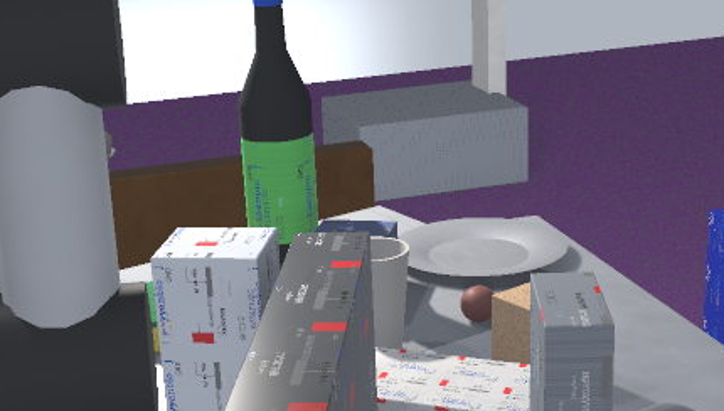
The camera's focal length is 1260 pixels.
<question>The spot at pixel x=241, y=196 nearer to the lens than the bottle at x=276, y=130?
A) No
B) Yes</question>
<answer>A</answer>
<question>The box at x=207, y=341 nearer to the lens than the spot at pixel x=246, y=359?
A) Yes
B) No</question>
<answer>B</answer>
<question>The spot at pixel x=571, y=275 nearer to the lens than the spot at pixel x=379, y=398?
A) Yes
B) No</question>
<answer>A</answer>
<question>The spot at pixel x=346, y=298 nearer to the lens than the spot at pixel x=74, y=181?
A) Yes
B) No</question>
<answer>B</answer>
